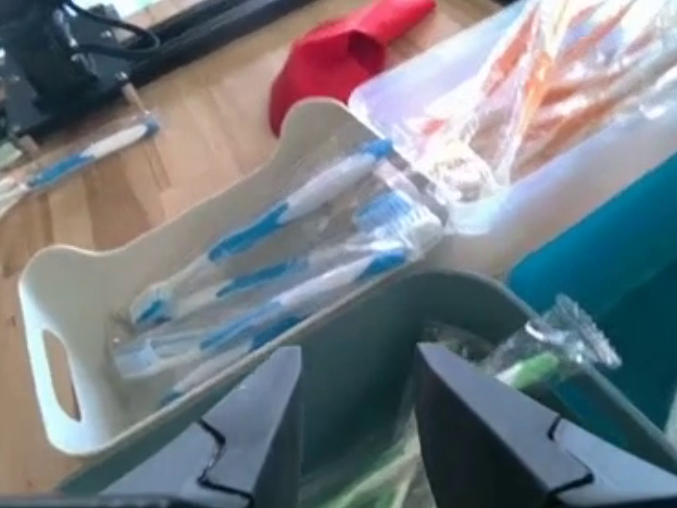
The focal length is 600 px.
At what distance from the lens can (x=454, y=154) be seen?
0.859 ft

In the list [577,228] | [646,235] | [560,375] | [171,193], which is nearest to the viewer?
[560,375]

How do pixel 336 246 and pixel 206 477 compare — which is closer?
pixel 206 477

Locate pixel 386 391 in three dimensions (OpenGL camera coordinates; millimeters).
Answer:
(21, -61, -263)

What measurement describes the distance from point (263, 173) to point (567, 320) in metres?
0.192

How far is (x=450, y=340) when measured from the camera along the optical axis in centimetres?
24.2

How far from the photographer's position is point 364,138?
11.83 inches

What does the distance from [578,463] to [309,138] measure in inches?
11.11

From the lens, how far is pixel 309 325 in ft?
0.766

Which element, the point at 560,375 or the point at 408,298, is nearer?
the point at 560,375

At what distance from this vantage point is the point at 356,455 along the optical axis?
26.3 centimetres

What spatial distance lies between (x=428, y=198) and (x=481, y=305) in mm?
51

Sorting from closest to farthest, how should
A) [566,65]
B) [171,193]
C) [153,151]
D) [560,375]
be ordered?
[560,375], [566,65], [171,193], [153,151]

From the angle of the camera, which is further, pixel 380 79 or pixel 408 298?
pixel 380 79

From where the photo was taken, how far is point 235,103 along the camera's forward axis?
504 millimetres

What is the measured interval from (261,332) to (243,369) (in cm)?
3.9

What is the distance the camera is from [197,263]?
1.093 ft

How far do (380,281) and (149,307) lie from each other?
6.25 inches

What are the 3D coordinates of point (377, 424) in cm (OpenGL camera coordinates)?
(1.7, -7.7, -27.0)

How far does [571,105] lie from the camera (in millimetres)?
319

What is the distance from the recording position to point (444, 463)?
0.088m

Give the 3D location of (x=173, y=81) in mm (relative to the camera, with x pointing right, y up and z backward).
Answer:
(-156, 162, -554)

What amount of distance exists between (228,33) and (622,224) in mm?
436
